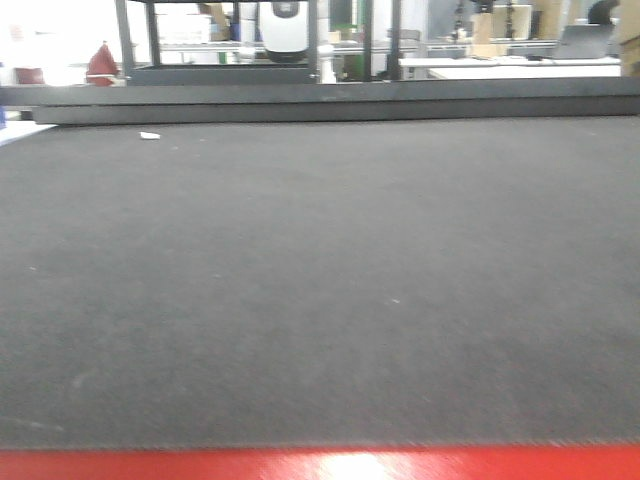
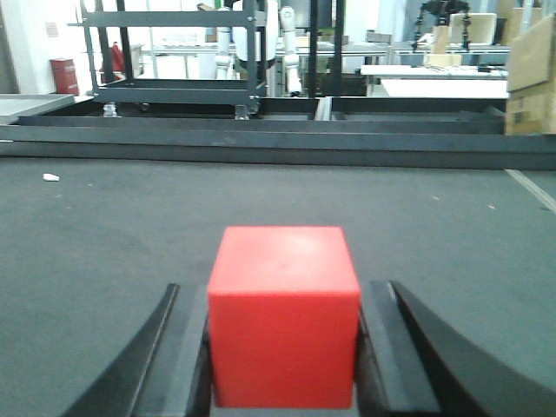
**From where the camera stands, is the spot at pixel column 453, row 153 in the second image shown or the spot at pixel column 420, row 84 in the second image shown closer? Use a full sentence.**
Between the spot at pixel column 453, row 153 in the second image shown and the spot at pixel column 420, row 84 in the second image shown, the lens is nearest to the spot at pixel column 453, row 153 in the second image shown.

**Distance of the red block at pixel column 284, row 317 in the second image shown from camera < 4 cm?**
No.

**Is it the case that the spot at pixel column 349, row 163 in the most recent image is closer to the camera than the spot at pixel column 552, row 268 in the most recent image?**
No.

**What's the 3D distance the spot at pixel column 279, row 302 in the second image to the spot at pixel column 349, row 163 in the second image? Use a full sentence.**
Taking depth into account, the spot at pixel column 279, row 302 in the second image and the spot at pixel column 349, row 163 in the second image are 91.3 cm apart.

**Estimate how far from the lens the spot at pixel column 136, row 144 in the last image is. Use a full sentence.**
The spot at pixel column 136, row 144 in the last image has a depth from the camera of 105.1 cm.

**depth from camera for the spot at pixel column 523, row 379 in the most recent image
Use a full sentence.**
The spot at pixel column 523, row 379 in the most recent image lies at roughly 7.3 cm from the camera.

